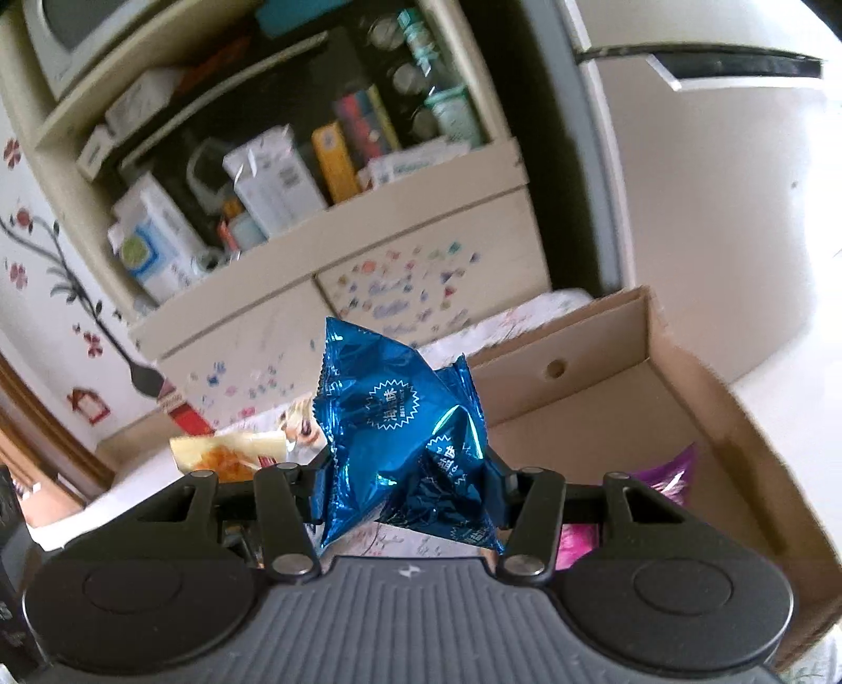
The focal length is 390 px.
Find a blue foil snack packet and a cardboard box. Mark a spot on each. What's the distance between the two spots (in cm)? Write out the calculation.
Blue foil snack packet: at (404, 426), depth ≈ 11.7 cm
Cardboard box: at (594, 393), depth ≈ 31.7 cm
Gap in the image plane ≈ 16.5 cm
Depth gap = 31.7 - 11.7 = 20.0 cm
Straight-line distance = √(gap in the image plane² + depth gap²) = √(16.5² + 20.0²) = 25.9 cm
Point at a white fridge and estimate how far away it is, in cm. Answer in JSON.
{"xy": [688, 110], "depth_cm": 26.0}
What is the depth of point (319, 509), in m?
0.098
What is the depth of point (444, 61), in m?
0.350
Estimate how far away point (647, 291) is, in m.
0.274
